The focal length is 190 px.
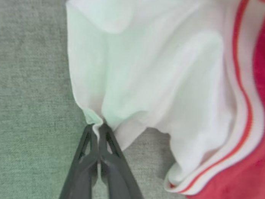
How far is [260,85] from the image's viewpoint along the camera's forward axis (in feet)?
0.318

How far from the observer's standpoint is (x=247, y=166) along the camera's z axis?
107 mm

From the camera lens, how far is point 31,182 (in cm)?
9.3

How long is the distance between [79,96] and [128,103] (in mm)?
23

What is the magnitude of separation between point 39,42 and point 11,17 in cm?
1.6

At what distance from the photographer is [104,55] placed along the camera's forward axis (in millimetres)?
83

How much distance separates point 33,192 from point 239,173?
11.3cm

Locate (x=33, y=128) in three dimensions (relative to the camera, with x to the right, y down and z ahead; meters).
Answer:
(-0.049, 0.015, 0.086)

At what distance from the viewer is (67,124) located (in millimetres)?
89

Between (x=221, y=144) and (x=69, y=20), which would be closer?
(x=69, y=20)

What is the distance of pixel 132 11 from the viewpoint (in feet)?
0.259

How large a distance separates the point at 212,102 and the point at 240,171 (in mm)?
48

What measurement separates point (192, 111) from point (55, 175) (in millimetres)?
77

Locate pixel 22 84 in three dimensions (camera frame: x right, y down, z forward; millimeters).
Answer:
(-51, -7, 80)

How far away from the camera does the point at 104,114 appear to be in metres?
0.088

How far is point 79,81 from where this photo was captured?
83 millimetres

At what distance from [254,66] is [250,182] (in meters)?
0.063

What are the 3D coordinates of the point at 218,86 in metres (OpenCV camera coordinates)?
(0.038, -0.006, 0.090)

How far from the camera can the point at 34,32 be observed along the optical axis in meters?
0.077
